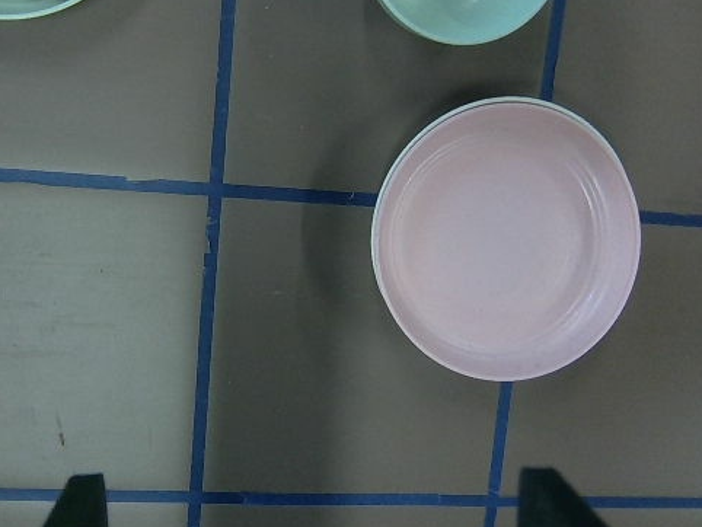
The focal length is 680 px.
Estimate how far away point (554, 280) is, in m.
0.521
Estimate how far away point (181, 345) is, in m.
0.507
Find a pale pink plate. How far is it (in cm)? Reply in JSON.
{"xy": [506, 226], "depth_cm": 51.4}
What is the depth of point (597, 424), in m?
0.548
